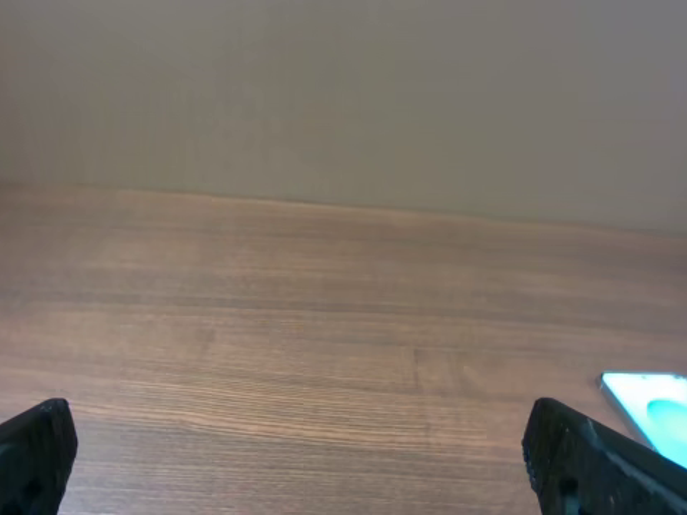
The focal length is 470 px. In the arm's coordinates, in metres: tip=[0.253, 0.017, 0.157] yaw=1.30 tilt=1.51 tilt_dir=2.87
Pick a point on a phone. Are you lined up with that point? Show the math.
Phone: at (683, 427)
Where the gripper would land if lowered vertically: below the image
Offset right in the image ~ 0.274 m
Offset up in the image ~ 0.153 m
Image right, in the arm's axes = (cos(yaw), sin(yaw)) = (cos(1.30), sin(1.30)) = (0.267, 0.964)
Image up, in the arm's axes = (-sin(yaw), cos(yaw)) = (-0.964, 0.267)
Move = offset right * image right + offset up * image up = 0.274 * (0.267, 0.964) + 0.153 * (-0.964, 0.267) = (-0.074, 0.305) m
Target = tip + move = (0.253, 0.017) + (-0.074, 0.305) = (0.179, 0.322) m
Distance to move = sqrt((-0.074)**2 + 0.305**2) = 0.314 m
Lined up (within 0.02 m)? 0.314 >= 0.02, so no
